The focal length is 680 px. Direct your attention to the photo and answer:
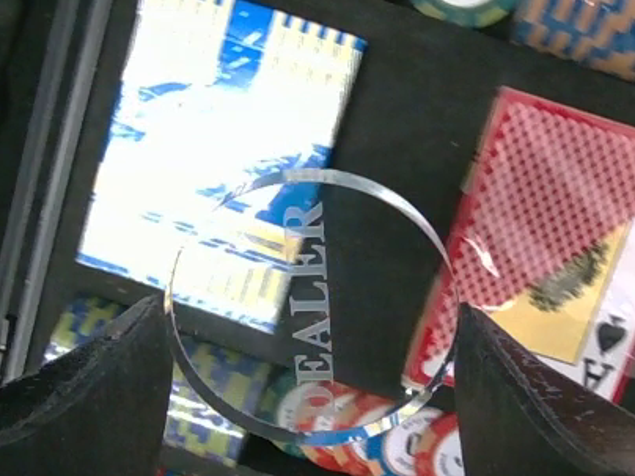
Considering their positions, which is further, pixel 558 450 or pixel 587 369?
pixel 587 369

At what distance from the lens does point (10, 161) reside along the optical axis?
0.21 meters

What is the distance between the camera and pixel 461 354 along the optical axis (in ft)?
0.40

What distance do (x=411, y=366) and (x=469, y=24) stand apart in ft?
0.35

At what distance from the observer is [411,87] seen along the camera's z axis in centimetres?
20.0

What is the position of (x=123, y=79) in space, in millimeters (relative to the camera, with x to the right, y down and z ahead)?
(-57, -47, 202)

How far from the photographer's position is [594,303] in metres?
0.20

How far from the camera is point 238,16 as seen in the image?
0.19m

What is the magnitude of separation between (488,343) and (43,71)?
0.16 meters

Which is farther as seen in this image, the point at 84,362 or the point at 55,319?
the point at 55,319

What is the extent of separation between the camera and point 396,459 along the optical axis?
0.776ft

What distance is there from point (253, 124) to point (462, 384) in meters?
0.11

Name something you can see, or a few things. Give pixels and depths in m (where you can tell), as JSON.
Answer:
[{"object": "clear round disc marked DEALER", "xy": [308, 283]}, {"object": "red card box", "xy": [579, 220], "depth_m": 0.195}]

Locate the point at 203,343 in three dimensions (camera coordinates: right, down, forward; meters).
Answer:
(-0.036, 0.033, 0.217)

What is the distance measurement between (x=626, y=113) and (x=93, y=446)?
0.568ft

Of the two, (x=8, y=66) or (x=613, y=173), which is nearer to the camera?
(x=613, y=173)

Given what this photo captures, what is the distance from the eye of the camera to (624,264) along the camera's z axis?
0.20 meters

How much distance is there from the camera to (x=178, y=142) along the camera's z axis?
203mm
